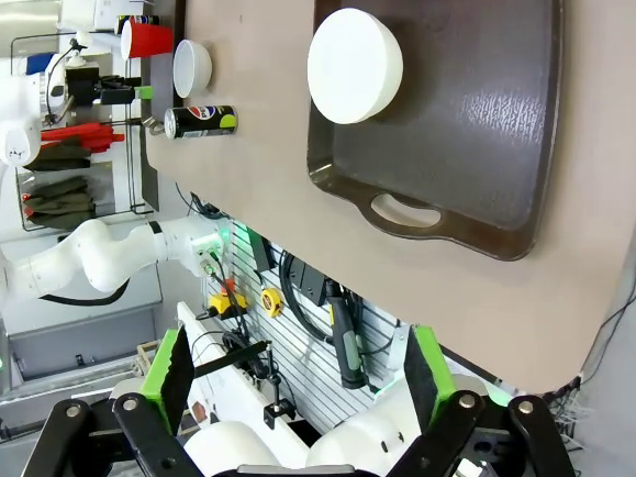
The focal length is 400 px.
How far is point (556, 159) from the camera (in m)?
0.261
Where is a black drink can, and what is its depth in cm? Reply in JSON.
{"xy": [198, 121], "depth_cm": 62.0}
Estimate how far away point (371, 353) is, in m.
0.693
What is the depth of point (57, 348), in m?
4.447
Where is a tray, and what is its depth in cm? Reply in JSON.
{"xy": [459, 146], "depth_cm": 33.3}
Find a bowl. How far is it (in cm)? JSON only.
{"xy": [191, 60], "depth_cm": 69.9}
